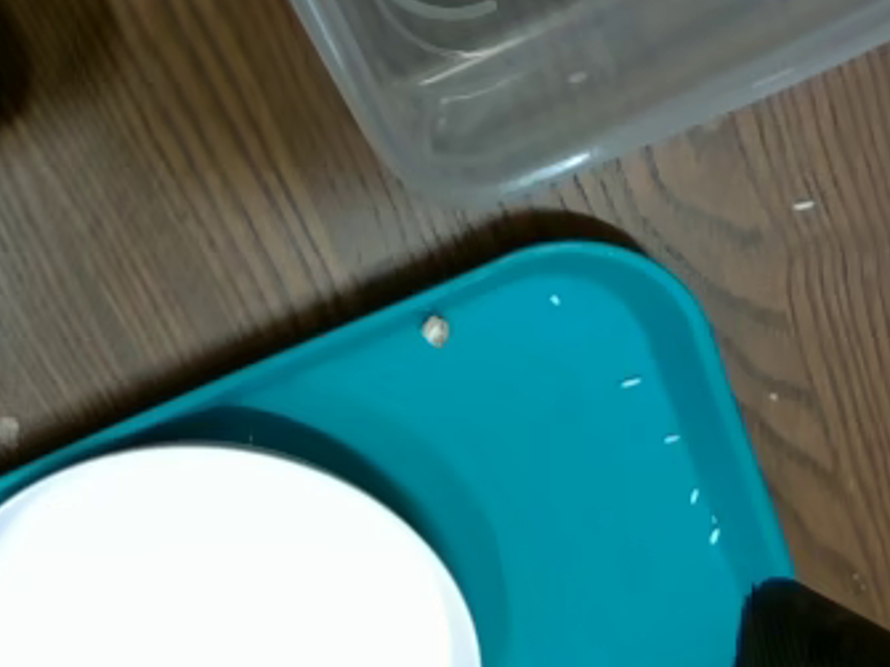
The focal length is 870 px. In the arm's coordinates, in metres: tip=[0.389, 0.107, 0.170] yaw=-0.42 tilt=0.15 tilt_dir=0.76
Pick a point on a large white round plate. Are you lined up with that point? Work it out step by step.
Large white round plate: pixel (200, 625)
Spot straight below the gripper: (295, 236)
Gap right in the picture ≈ -0.035 m
Gap up in the picture ≈ -0.137 m
Picture right, in the arm's axes = (cos(yaw), sin(yaw)) = (cos(-0.42), sin(-0.42)) = (0.913, -0.408)
Picture up, in the arm's axes = (-sin(yaw), cos(yaw)) = (0.408, 0.913)
Move = gap right × picture right + gap up × picture up = -0.035 × (0.913, -0.408) + (-0.137) × (0.408, 0.913) = (-0.088, -0.111) m
Target = tip + move = (0.389, 0.107) + (-0.088, -0.111) = (0.301, -0.004) m
Distance to move = √((-0.088)² + (-0.111)²) = 0.142 m
Lined up (within 0.02 m)? 0.142 ≥ 0.02, so no
